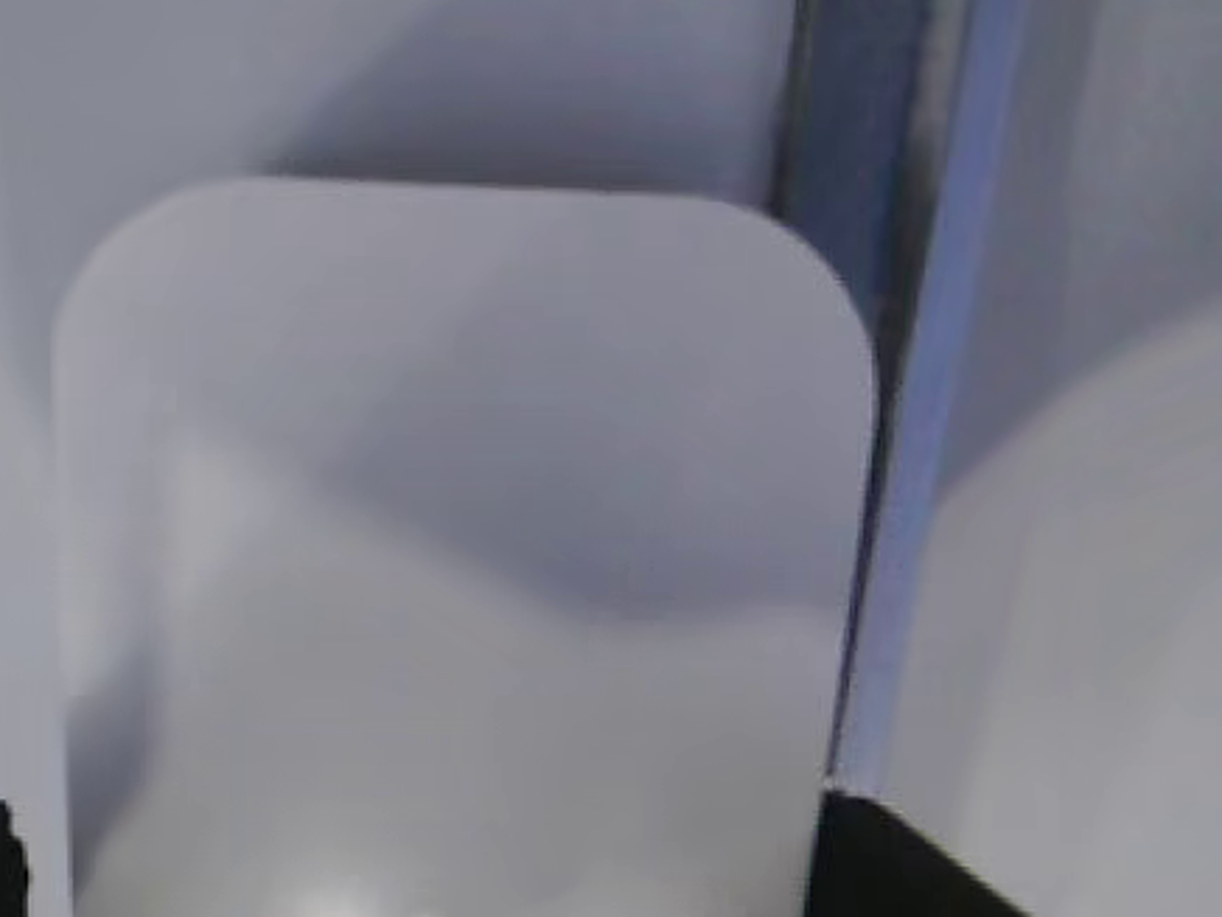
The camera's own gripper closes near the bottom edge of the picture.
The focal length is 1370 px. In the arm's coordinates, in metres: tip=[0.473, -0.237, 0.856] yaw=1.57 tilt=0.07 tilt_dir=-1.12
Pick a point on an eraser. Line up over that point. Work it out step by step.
Eraser: at (452, 738)
Where the gripper would land: (402, 888)
Gap right in the image ≈ 0.004 m
Gap up in the image ≈ 0.017 m
Image right, in the arm's axes = (cos(yaw), sin(yaw)) = (cos(1.57), sin(1.57)) = (0.001, 1.000)
Image up, in the arm's axes = (-sin(yaw), cos(yaw)) = (-1.000, 0.001)
Move = gap right × image right + gap up × image up = 0.004 × (0.001, 1.000) + 0.017 × (-1.000, 0.001) = (-0.017, 0.004) m
New position = tip + move = (0.473, -0.237) + (-0.017, 0.004) = (0.456, -0.233) m
Length of the move = √((-0.017)² + 0.004²) = 0.017 m
Already lined up (within 0.02 m)? 0.017 < 0.02, so yes
